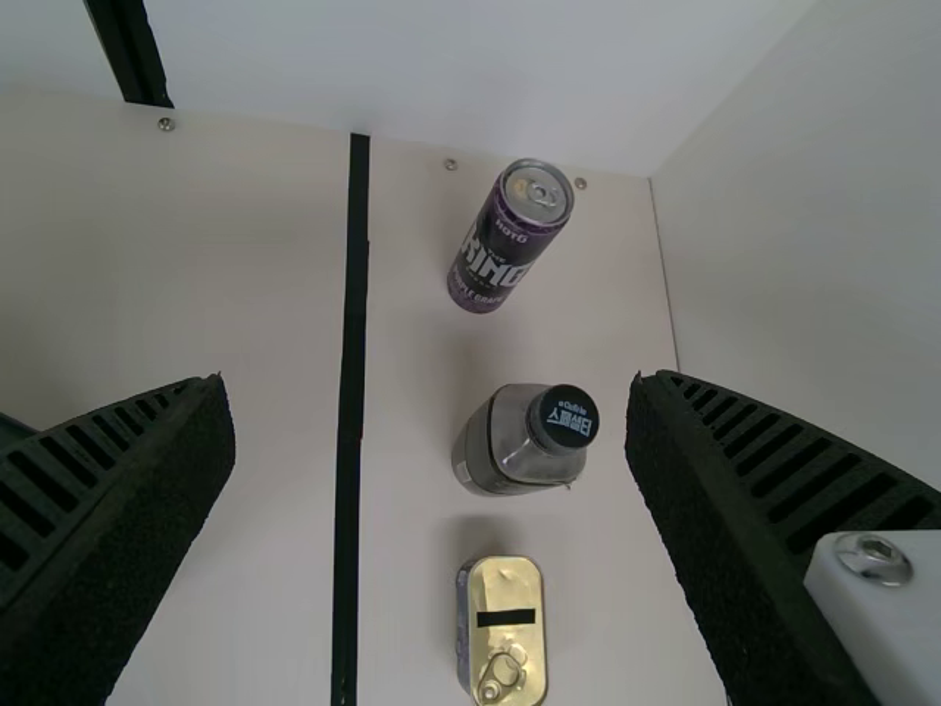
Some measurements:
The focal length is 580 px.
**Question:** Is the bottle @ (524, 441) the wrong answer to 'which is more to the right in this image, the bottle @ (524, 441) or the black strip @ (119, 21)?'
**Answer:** no

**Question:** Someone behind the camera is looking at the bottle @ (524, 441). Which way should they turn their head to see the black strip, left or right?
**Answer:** left

